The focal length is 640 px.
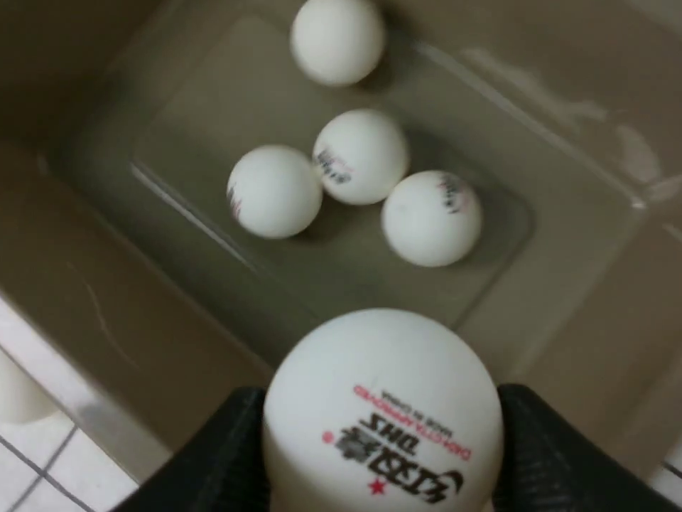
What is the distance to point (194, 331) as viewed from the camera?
28.8 cm

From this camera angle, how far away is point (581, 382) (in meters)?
0.228

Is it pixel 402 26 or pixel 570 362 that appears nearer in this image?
pixel 570 362

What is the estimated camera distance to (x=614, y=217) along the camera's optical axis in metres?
0.283

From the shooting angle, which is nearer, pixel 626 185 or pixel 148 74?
pixel 626 185

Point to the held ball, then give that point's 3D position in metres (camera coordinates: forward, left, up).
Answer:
(382,420), at (0.090, -0.006, -0.023)

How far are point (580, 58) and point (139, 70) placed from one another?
21.5cm

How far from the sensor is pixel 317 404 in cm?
9.3

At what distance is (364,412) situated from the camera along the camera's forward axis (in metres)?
0.091

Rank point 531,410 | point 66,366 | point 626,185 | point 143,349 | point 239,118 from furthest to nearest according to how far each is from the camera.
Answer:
1. point 239,118
2. point 626,185
3. point 143,349
4. point 66,366
5. point 531,410

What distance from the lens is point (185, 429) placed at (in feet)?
0.714

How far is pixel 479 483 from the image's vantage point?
94mm

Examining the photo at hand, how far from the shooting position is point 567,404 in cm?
22.4

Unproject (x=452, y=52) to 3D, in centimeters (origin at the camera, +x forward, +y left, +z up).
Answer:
(30.0, -5.2, 9.4)

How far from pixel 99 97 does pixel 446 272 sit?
7.80 inches

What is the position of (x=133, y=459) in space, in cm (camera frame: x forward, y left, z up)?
(20.3, 6.5, -6.4)

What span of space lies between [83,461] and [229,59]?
20.6 centimetres

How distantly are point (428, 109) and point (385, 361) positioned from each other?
22.9cm
